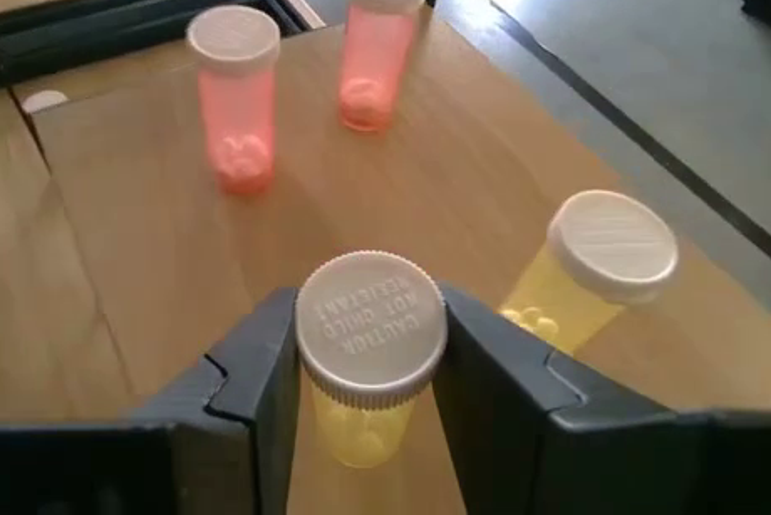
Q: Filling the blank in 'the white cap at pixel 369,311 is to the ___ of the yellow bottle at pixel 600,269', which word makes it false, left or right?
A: right
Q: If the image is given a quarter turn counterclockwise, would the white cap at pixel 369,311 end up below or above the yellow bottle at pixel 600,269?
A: below
